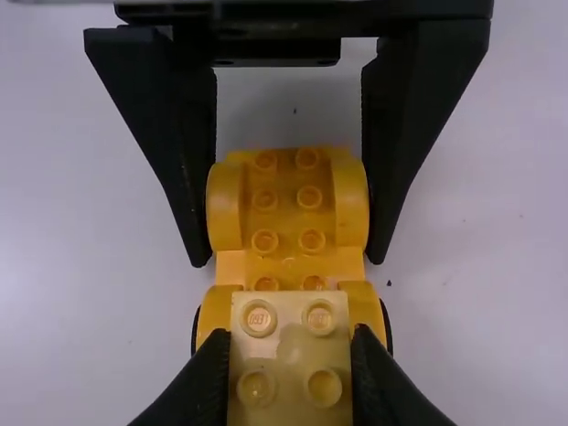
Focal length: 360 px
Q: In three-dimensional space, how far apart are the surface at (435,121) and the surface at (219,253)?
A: Approximately 8.1 cm.
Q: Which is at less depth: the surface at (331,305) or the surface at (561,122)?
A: The surface at (331,305).
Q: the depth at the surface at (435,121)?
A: Approximately 10.1 cm.
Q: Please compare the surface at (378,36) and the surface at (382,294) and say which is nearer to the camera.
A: The surface at (378,36).
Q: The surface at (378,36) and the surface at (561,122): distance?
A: Approximately 11.7 cm.
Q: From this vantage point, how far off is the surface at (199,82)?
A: Approximately 12.3 cm.
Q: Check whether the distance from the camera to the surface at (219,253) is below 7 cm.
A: No.
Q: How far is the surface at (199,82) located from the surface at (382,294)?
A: Approximately 10.3 cm.
